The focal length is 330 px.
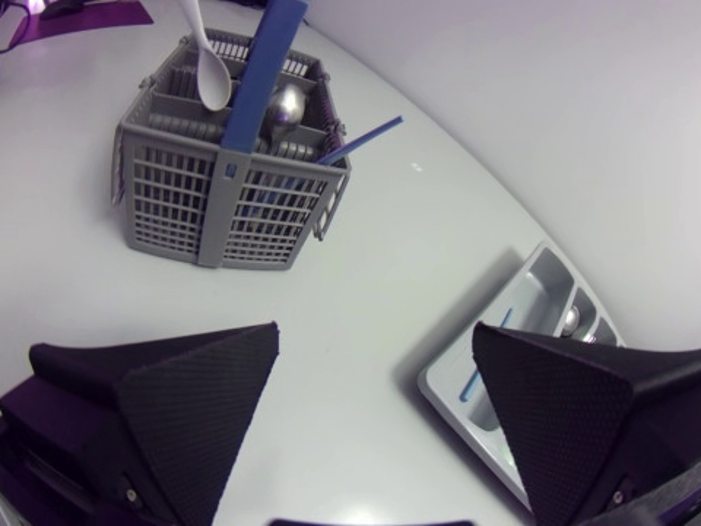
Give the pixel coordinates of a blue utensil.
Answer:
(361, 140)

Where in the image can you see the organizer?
[451, 371]

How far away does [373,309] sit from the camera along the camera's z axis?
0.306 metres

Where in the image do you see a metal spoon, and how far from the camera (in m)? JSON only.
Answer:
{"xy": [284, 103], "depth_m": 0.216}

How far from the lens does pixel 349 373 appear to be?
254 millimetres

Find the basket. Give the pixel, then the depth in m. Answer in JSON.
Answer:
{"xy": [219, 181], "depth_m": 0.185}

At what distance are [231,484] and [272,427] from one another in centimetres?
5.1

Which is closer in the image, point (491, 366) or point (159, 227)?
point (491, 366)

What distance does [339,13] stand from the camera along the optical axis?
0.800 metres

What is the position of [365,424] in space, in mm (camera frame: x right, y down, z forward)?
(10, 123, 231)

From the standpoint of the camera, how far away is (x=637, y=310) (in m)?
0.554

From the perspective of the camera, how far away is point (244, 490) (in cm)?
16.6

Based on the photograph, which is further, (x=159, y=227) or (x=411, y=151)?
(x=411, y=151)

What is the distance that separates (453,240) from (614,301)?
1.668ft

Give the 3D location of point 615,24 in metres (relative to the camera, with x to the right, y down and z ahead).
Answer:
(0.532, -0.488, 0.375)

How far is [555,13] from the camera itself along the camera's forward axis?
455mm

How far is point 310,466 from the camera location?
0.194 m

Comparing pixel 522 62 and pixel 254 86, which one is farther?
pixel 522 62

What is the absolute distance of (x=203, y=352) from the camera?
0.063 meters

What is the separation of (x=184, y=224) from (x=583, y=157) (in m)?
0.721

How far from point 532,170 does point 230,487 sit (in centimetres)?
75.7
